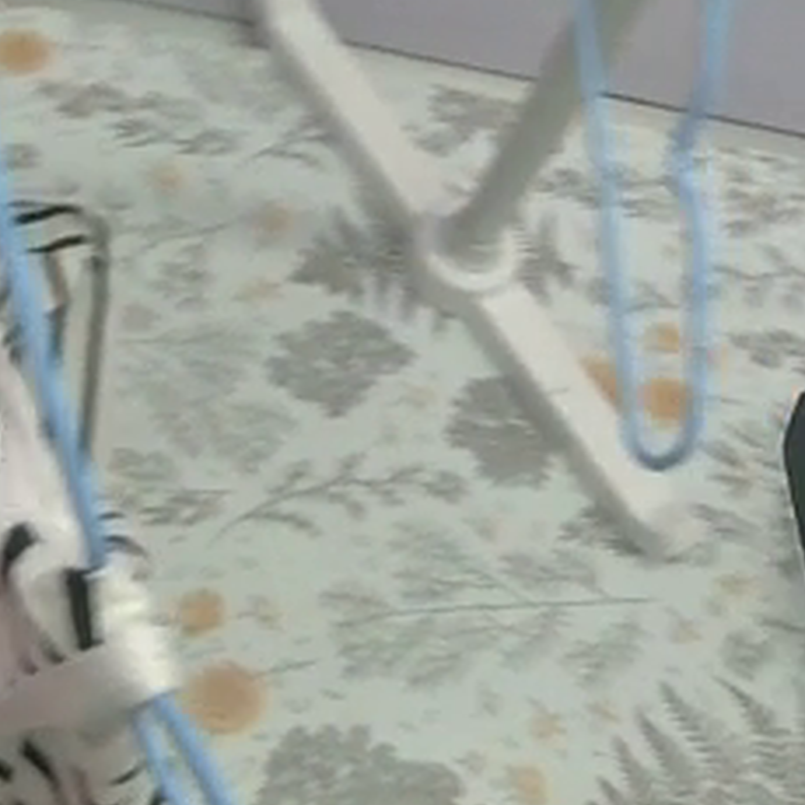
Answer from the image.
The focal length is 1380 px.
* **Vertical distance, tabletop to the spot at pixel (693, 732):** 0.0 in
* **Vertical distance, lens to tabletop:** 23.9 in
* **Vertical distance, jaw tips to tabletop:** 18.7 in
